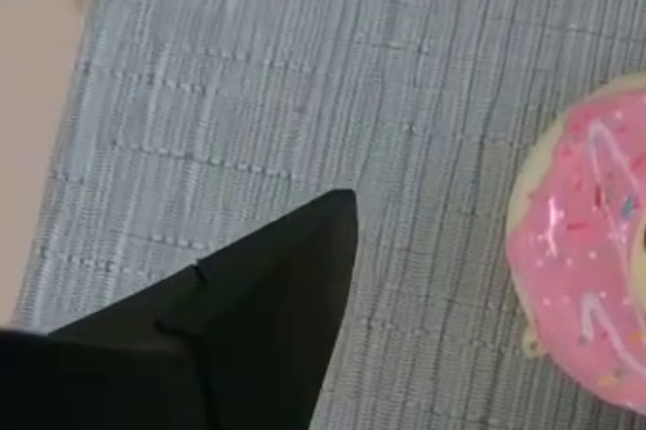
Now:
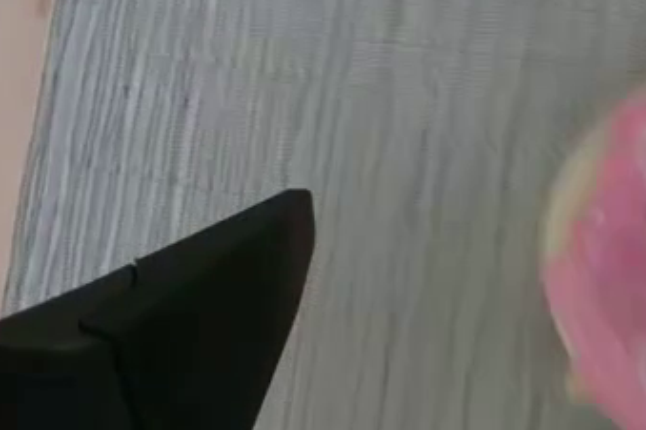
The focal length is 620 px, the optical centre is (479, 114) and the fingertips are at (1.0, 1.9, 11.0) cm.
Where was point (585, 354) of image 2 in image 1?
[538, 309]
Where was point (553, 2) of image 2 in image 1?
[523, 19]
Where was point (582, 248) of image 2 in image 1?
[538, 222]
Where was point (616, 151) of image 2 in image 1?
[571, 144]
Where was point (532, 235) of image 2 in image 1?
[499, 214]
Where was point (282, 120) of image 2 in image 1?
[289, 109]
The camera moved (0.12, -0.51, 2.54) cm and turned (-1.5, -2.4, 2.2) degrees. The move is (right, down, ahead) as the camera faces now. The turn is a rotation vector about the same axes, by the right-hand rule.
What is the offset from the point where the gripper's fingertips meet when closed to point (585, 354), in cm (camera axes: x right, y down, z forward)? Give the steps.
Same point in image 1: (538, 309)
Lens distortion: small
Corrected for the turn = (538, 309) rotated by (1.5, 2.4, -2.2) degrees = (571, 289)
Shift in y = 289 - 354 = -65 px
Pixels from centre = 289 - 114 = 175 px
Depth = (focal length * move down - pixels from centre * move ahead) / shift = (620 * (-0.51) - 175 * 2.54) / (-65) = (-316.2 - 444.5) / (-65) = -760.7 / (-65) = 11.7 cm
Right of the camera = (x - centre x) * depth / focal length = (585 - 479) * 11.7 / 620 = 2.0 cm
Down from the camera = (y - centre y) * depth / focal length = (354 - 114) * 11.7 / 620 = 4.5 cm
From the fingertips = (right, down, depth) - fingertips = (2.0, 4.5, 11.7) - (1.0, 1.9, 11.0) = (1.0, 2.6, 0.7) cm
Between the fingers? no
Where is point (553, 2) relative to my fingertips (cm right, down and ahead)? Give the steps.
Same point in image 1: (523, 19)
Lens distortion: small
Corrected for the turn = (523, 19) rotated by (1.5, 2.4, -2.2) degrees = (545, 0)
Shift in x = 545 - 553 = -8 px, too small to triangulate
Depth by eye ≈ 13.9 cm
Right of the camera = (x - centre x) * depth / focal length = (553 - 479) * 13.9 / 620 = 1.7 cm
Down from the camera = (y - centre y) * depth / focal length = (2 - 114) * 13.9 / 620 = -2.5 cm
From the fingertips = (right, down, depth) - fingertips = (1.7, -2.5, 13.9) - (1.0, 1.9, 11.0) = (0.7, -4.4, 2.9) cm
Between the fingers? no
